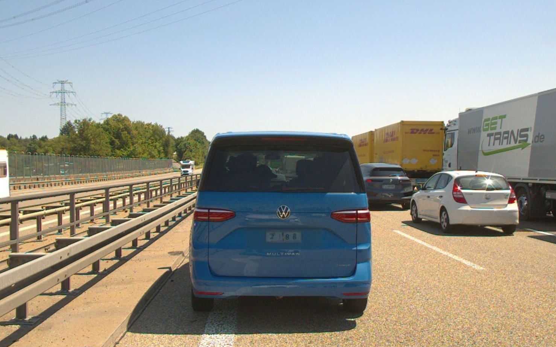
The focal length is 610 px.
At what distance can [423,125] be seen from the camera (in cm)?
3468

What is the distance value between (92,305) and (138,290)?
83 cm

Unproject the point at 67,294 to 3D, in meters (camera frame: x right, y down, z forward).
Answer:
(-2.38, 1.31, 6.88)

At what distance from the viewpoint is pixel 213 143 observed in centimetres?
596

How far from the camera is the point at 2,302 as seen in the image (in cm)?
429

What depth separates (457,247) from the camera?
1206cm

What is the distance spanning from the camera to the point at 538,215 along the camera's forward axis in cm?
1827

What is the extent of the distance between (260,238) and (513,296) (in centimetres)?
366

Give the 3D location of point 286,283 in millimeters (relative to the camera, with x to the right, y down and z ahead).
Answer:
(82, 985, 5735)

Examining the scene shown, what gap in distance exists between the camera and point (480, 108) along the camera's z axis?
22.1 metres

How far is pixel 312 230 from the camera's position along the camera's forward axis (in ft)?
19.2

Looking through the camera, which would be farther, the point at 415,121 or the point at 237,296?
the point at 415,121

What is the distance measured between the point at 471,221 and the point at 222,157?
10.1 m

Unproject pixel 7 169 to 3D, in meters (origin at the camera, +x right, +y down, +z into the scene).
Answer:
(-12.10, -0.19, 27.05)

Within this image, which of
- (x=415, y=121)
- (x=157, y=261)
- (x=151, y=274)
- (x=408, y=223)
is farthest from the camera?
(x=415, y=121)

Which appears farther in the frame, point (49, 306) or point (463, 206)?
point (463, 206)

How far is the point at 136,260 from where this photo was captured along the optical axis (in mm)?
9489

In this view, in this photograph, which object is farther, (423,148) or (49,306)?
(423,148)

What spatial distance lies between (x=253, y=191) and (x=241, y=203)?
0.56ft

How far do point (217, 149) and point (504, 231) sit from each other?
442 inches

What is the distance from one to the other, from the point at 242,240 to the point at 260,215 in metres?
0.29

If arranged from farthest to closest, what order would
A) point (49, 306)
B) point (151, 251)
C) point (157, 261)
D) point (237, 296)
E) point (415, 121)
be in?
1. point (415, 121)
2. point (151, 251)
3. point (157, 261)
4. point (49, 306)
5. point (237, 296)

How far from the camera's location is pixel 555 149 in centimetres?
1651
